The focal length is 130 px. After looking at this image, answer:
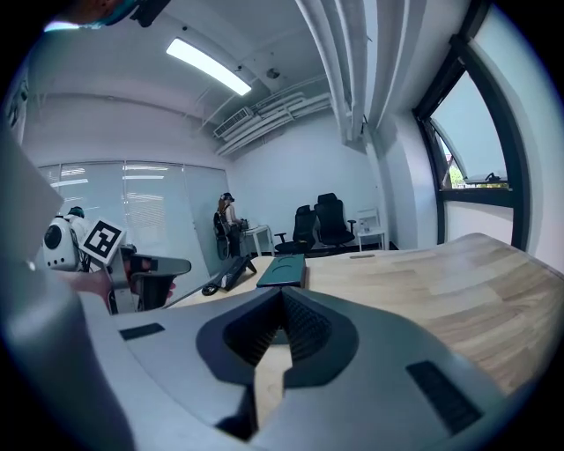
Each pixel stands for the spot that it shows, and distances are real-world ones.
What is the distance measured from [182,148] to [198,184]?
89.4 cm

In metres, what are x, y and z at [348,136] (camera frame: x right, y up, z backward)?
(1.149, 1.476, -1.926)

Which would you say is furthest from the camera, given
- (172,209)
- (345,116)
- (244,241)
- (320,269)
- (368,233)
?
(244,241)

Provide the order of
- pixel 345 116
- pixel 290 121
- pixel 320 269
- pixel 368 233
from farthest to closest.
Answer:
pixel 290 121
pixel 368 233
pixel 345 116
pixel 320 269

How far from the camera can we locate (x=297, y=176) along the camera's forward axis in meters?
2.62

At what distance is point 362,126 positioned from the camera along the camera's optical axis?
1516 mm

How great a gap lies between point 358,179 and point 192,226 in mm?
3312

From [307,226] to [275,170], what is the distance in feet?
4.76

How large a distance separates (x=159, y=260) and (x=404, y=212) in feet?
6.83

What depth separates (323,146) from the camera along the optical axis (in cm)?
229.6

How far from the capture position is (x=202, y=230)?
2577 millimetres

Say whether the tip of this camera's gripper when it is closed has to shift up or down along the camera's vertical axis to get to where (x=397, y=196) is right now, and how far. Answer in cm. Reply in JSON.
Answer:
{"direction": "up", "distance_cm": 40.1}

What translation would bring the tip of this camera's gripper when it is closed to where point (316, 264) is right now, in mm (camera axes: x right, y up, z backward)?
(179, -156, -520)

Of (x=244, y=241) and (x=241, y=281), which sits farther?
(x=244, y=241)

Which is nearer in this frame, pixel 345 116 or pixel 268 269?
pixel 268 269

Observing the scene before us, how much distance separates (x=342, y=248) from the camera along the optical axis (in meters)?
2.26

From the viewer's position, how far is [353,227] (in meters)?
2.24

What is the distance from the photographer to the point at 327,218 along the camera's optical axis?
7.591 ft

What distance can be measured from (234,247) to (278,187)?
1.54 meters

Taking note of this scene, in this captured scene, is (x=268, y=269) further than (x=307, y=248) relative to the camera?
No

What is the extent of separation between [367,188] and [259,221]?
2416 mm

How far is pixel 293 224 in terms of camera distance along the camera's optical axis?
281.4 centimetres

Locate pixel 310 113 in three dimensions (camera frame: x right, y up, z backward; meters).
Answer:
(0.595, 2.269, -2.275)

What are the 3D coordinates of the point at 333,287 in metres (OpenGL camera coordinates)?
(0.179, -0.227, -0.417)

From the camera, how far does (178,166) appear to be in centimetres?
220.6

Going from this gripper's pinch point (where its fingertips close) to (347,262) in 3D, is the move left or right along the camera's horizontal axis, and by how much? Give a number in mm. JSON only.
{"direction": "right", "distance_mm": 312}

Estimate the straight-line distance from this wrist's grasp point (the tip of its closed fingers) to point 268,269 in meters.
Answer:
0.45
